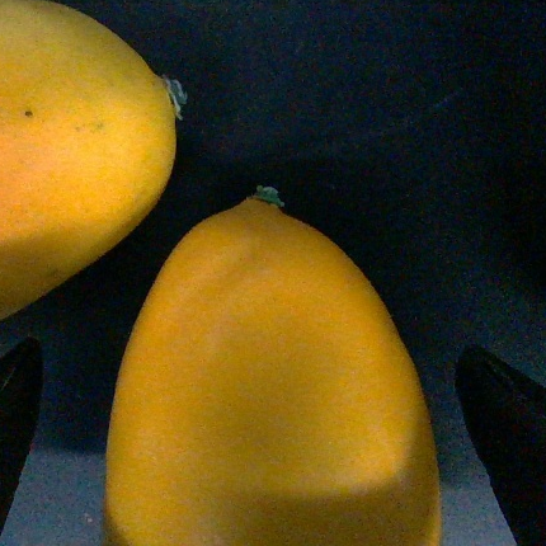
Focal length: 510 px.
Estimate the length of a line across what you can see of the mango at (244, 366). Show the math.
True size ≈ 4.8 cm
Opposite edges: (121, 366), (414, 366)
Apparent size = 414 − 121 = 293 px
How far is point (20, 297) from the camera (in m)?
0.090
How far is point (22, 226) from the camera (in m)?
0.079
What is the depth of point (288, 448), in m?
0.071
